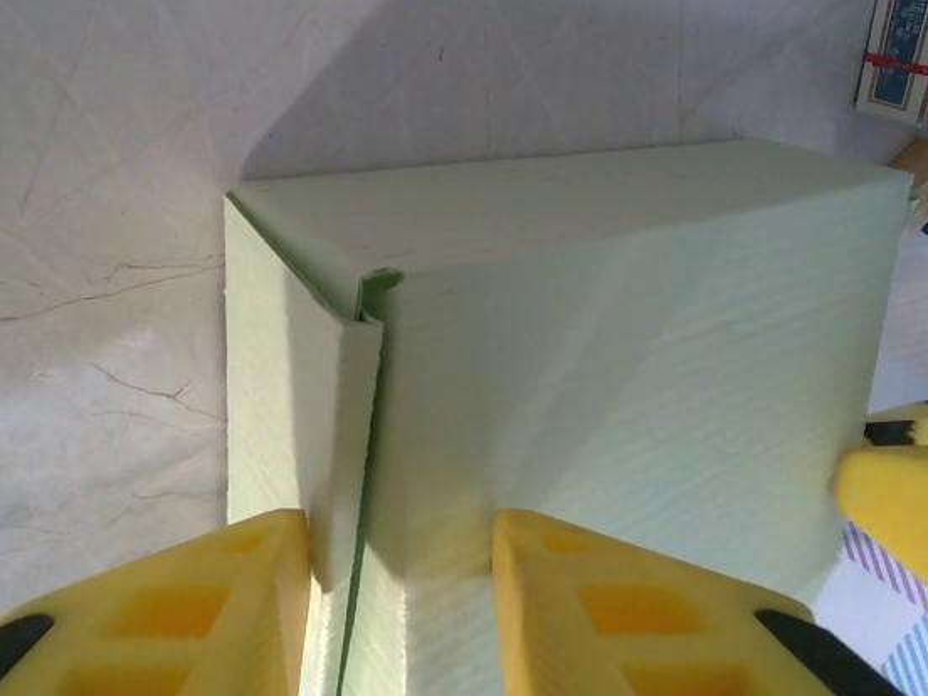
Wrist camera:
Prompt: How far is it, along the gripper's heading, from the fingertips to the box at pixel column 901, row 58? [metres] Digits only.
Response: 0.126

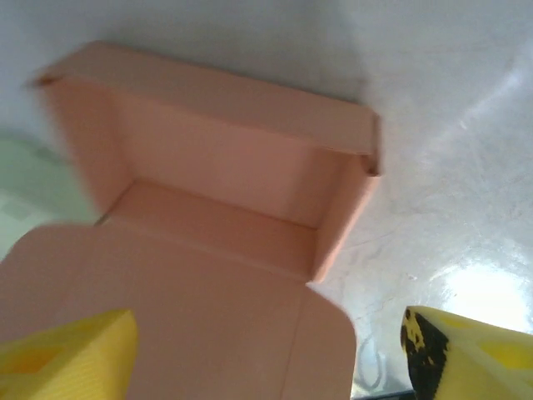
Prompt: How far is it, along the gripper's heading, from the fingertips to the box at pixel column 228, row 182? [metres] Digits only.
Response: 0.133

